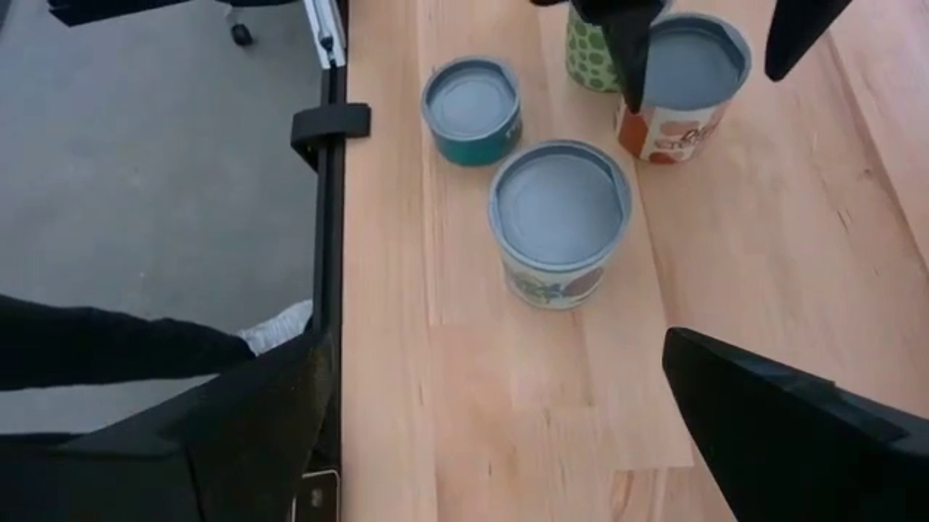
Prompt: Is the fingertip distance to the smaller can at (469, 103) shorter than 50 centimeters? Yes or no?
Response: yes

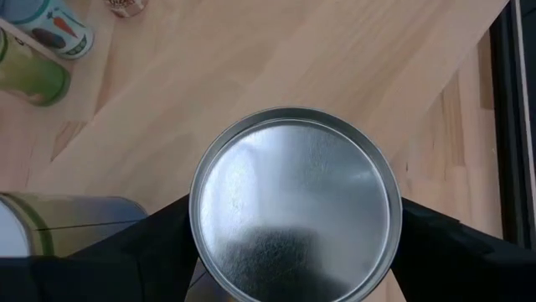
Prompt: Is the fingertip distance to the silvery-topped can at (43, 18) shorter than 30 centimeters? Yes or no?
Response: no

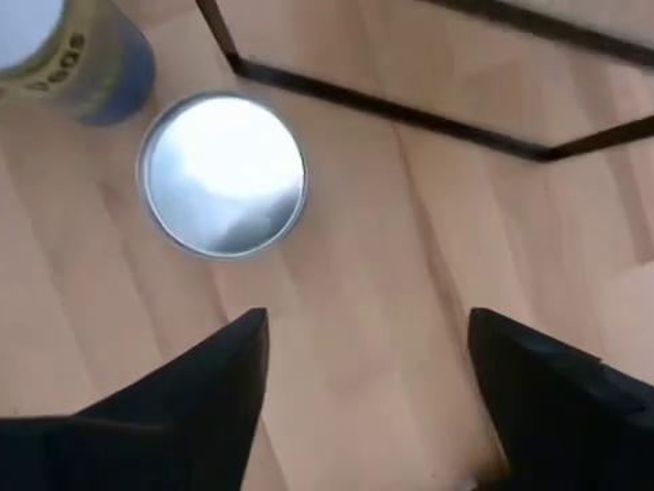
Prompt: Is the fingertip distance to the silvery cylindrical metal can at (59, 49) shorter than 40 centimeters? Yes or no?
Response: yes

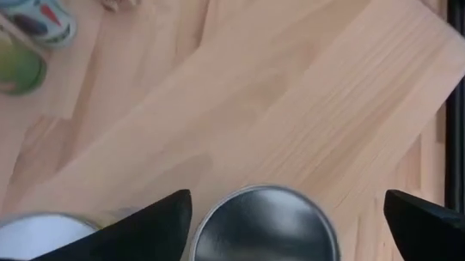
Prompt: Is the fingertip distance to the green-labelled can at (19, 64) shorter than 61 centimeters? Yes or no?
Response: yes

